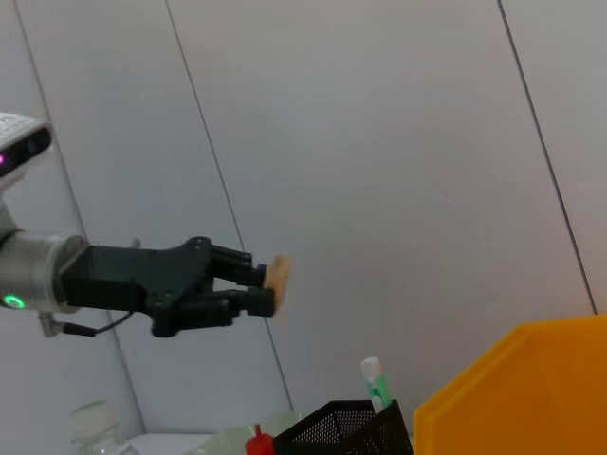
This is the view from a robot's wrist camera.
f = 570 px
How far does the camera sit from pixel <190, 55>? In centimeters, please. 75.2
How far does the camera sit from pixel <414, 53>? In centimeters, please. 55.2
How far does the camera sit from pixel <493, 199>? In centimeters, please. 53.1
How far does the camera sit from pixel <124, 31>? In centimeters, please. 83.1
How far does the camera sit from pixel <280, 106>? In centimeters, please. 67.1
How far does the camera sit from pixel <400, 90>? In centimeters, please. 56.9
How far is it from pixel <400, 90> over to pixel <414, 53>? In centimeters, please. 3.7
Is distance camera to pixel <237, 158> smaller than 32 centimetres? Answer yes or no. no
